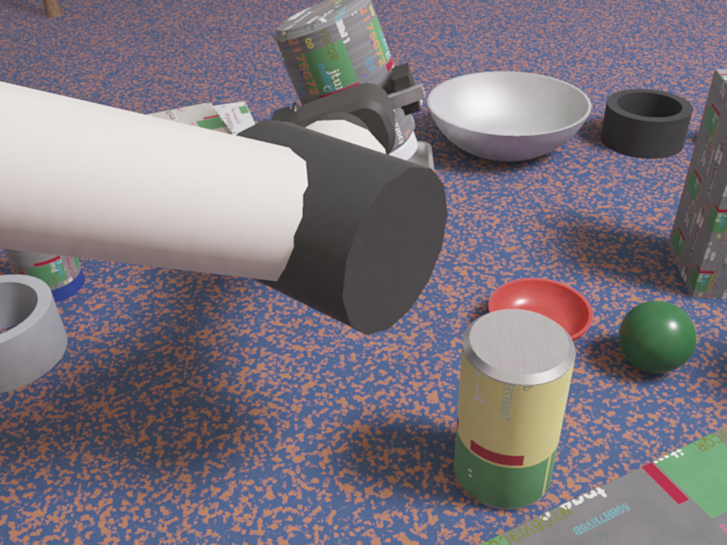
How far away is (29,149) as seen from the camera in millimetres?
296

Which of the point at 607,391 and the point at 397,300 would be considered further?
the point at 607,391

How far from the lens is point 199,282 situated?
684 millimetres

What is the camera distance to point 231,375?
1.904 feet

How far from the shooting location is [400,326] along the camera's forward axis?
623mm

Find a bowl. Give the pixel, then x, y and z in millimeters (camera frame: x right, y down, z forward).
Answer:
(508,113), at (191, -209, 940)

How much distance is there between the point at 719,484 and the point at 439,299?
276mm

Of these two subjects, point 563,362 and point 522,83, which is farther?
point 522,83

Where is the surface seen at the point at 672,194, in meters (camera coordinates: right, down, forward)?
(0.341, -0.087, 0.790)

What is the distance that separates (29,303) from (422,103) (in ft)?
1.978

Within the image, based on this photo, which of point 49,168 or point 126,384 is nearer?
point 49,168

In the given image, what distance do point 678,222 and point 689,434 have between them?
9.50 inches

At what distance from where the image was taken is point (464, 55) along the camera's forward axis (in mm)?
1163

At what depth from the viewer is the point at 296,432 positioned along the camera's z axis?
530 millimetres

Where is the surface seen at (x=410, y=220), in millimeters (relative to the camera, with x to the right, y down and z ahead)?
(25, -28, 383)

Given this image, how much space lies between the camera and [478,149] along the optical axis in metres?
0.824

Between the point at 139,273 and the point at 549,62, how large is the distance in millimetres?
745

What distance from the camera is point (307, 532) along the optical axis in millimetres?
462
